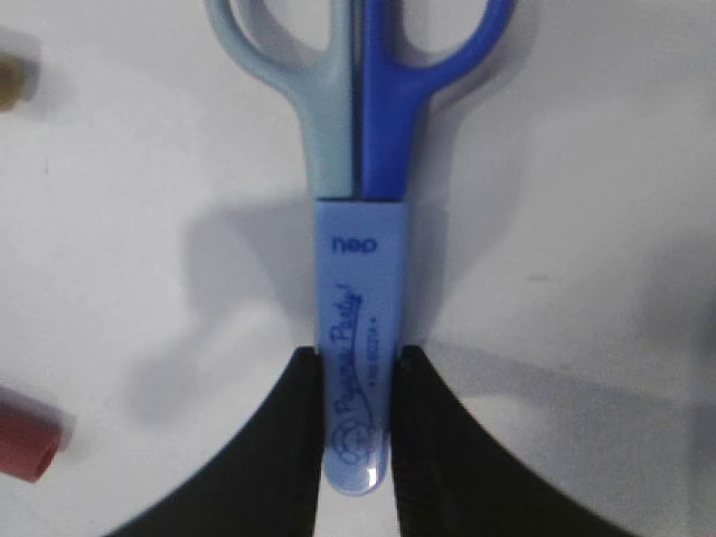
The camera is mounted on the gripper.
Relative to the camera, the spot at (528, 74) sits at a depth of 10.4 centimetres.
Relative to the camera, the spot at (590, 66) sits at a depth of 10.3 centimetres.
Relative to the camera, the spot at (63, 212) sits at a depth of 12.1 centimetres.
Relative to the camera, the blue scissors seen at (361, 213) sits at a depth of 10.0 centimetres.
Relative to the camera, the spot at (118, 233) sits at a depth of 12.1 centimetres.
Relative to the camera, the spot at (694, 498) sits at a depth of 13.1 centimetres.
